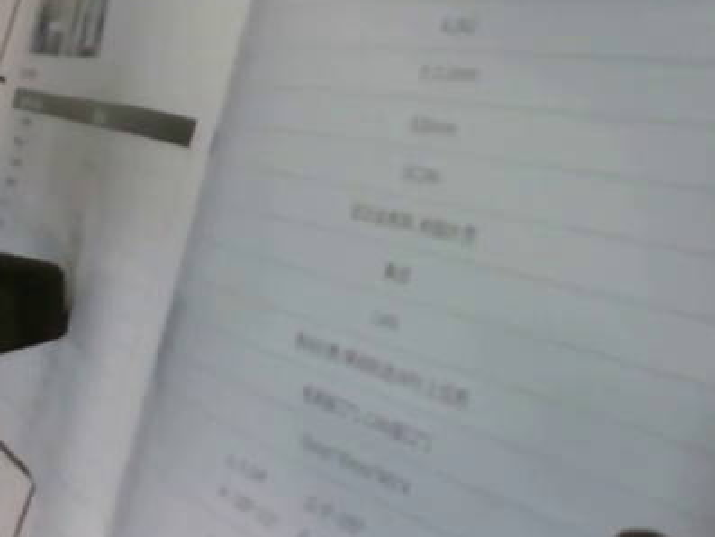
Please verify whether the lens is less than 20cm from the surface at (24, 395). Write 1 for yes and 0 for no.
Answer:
0
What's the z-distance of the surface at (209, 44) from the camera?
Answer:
approximately 30.5cm
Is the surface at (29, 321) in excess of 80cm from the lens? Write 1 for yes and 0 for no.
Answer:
0
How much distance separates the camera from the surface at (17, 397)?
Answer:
approximately 36.1cm
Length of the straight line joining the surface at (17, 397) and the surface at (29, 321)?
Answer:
approximately 4.8cm
